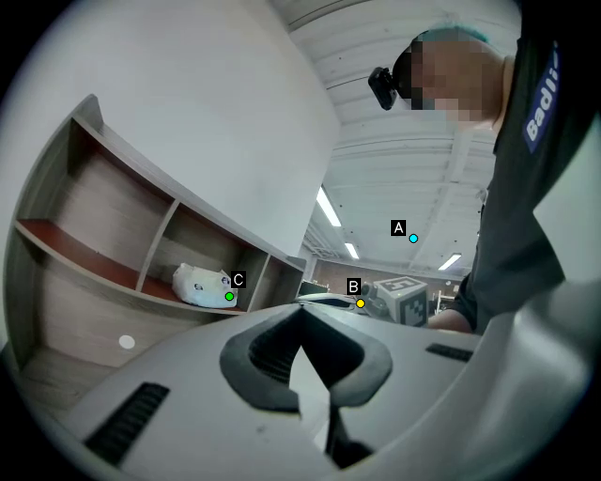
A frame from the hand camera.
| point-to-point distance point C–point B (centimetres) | 30.1 |
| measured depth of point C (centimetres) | 32.2 |
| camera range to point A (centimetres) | 246.6 |
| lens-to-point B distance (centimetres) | 20.2 |
